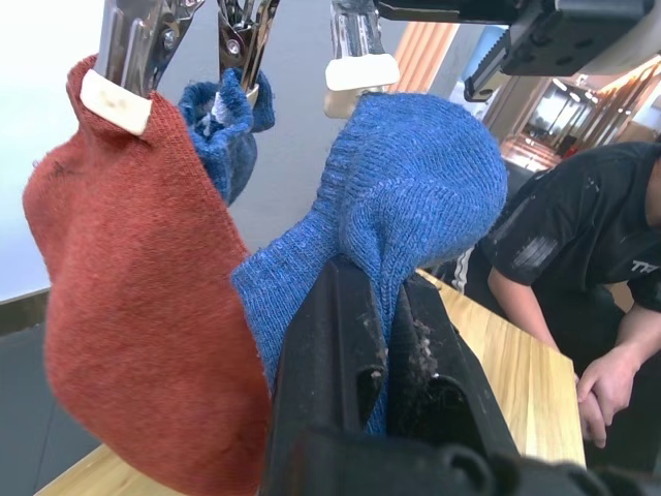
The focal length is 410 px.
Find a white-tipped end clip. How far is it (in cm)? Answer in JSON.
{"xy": [359, 71], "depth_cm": 11.9}
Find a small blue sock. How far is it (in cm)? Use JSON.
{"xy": [230, 128], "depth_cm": 12.1}
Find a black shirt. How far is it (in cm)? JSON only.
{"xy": [578, 237], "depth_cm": 84.6}
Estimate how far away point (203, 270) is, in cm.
12.1
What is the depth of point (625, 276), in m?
0.854
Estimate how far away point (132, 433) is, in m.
0.132
